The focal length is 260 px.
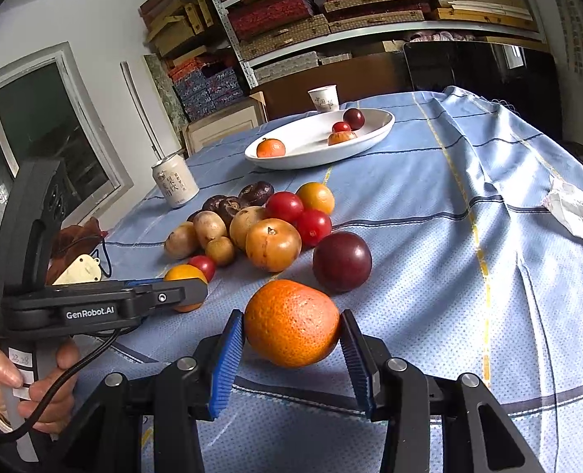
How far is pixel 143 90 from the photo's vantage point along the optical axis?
132.2cm

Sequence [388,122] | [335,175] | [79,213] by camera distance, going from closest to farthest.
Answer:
[335,175] → [388,122] → [79,213]

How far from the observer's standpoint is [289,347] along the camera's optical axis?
9.9 cm

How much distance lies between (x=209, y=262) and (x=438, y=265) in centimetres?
18.7

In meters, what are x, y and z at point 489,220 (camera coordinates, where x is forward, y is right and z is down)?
(0.155, 0.153, -0.015)

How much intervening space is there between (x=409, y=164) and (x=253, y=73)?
57.74 inches

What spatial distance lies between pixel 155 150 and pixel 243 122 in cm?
63.9

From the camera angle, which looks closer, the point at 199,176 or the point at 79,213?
the point at 199,176

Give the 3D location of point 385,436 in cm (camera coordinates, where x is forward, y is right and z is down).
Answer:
(7.7, 3.9, 8.3)

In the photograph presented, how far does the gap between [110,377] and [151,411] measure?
0.060 feet

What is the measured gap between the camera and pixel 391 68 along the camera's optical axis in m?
1.075

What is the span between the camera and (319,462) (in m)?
0.073

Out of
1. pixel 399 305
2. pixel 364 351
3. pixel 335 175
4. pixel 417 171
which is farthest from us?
pixel 335 175

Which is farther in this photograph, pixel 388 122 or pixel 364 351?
pixel 388 122

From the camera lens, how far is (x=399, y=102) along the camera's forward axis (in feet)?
1.843

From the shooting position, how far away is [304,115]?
713mm

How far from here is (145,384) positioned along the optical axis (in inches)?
2.54

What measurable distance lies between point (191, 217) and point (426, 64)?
1313 mm

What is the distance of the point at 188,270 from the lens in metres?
0.187

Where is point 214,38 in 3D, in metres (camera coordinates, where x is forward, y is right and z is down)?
(1.387, -0.563, -1.461)

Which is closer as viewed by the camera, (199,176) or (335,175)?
(335,175)

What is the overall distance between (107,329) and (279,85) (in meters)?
1.556

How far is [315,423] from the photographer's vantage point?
0.293 feet
